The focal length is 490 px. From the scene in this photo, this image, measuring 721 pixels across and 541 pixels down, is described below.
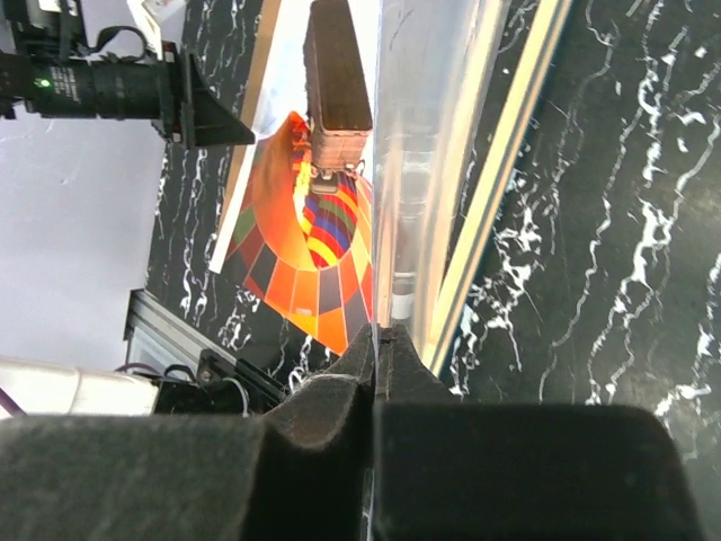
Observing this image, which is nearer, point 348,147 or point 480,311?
point 480,311

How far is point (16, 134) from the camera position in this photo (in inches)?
26.08

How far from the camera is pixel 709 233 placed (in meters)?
0.339

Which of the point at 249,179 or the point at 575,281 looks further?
the point at 249,179

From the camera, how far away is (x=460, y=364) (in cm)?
47.5

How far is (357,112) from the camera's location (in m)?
0.545

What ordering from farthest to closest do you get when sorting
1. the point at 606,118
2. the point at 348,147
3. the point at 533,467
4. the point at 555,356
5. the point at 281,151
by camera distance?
the point at 281,151, the point at 348,147, the point at 555,356, the point at 606,118, the point at 533,467

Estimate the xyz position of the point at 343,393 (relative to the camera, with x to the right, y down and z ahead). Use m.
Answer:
(-0.003, 0.022, 0.088)

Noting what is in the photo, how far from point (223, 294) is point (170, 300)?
0.138 meters

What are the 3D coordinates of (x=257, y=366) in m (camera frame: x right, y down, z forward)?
(-0.137, 0.130, 0.672)

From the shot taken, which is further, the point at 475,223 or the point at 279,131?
the point at 279,131

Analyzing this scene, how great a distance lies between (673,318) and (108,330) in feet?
2.718

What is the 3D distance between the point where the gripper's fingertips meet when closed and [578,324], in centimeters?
31.2

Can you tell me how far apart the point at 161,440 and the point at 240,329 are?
679 mm

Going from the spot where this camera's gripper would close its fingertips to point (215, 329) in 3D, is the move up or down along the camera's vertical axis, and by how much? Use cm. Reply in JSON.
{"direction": "down", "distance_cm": 6.7}

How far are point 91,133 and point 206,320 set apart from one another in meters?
0.308

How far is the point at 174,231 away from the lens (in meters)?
0.787

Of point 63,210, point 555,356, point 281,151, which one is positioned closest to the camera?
point 555,356

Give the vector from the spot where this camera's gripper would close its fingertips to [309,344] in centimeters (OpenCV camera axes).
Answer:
(-6.8, 7.1, 45.9)

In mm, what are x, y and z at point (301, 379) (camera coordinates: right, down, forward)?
(-72, 136, 617)

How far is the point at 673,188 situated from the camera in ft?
1.161

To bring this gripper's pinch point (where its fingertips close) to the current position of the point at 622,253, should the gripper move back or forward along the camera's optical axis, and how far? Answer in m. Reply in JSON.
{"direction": "forward", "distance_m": 0.229}

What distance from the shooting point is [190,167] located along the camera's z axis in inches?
29.62

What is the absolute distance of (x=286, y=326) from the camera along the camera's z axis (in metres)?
0.632

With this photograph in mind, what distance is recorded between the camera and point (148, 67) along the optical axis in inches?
20.15

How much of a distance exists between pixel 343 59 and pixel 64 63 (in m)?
0.268

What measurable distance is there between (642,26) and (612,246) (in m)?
0.174
